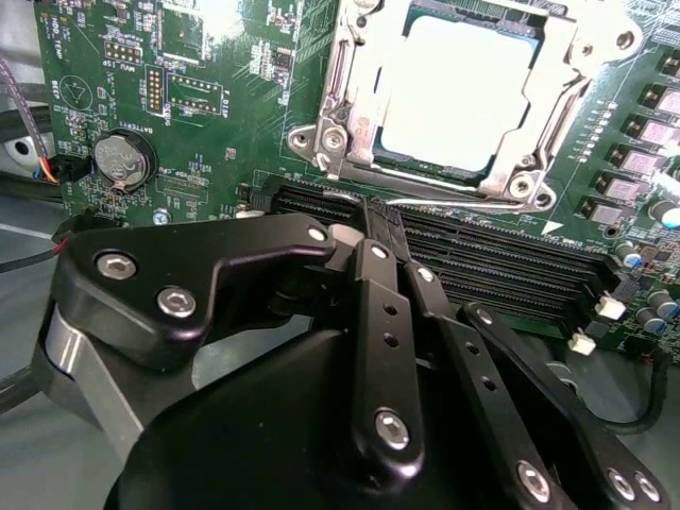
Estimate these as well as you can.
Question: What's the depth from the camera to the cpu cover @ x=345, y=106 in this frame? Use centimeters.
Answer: 14.4

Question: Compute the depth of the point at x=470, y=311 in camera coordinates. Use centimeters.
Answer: 11.9

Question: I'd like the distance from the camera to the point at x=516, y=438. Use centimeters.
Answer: 7.4

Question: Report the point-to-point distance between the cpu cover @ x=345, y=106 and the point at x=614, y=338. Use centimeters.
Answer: 16.1

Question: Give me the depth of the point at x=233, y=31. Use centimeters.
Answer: 13.9

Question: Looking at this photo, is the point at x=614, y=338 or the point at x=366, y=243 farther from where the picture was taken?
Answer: point at x=614, y=338

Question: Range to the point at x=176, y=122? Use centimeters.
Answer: 15.7

